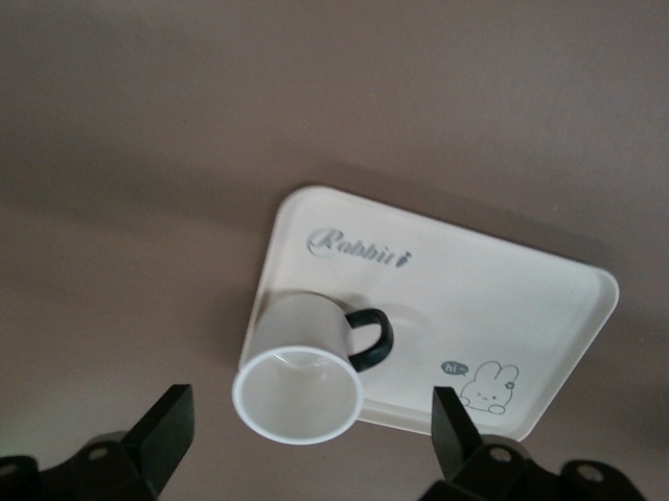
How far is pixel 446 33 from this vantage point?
27.8 centimetres

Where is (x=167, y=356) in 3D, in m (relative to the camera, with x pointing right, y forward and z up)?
(-0.164, 0.390, -0.098)

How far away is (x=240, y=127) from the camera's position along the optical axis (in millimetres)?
304

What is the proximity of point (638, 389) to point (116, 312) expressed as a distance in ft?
1.70

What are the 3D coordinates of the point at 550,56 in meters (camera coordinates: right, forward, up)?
(0.150, 0.284, 0.140)

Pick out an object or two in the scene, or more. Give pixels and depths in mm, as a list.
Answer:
- cup (304,365): 394 mm

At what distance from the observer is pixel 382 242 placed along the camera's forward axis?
34.1 centimetres

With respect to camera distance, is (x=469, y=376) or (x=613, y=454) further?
(x=613, y=454)

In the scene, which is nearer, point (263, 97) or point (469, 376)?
point (263, 97)

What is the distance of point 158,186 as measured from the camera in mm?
322

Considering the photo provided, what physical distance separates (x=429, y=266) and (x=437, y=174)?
0.262 feet

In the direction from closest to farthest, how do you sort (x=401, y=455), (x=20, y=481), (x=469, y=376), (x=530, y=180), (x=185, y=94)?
1. (x=20, y=481)
2. (x=185, y=94)
3. (x=530, y=180)
4. (x=469, y=376)
5. (x=401, y=455)

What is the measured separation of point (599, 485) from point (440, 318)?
0.930 ft

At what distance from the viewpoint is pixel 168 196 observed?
12.82 inches

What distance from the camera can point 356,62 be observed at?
0.938 ft

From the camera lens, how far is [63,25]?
27.6 centimetres

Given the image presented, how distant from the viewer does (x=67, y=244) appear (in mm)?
342

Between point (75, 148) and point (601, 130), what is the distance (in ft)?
1.32
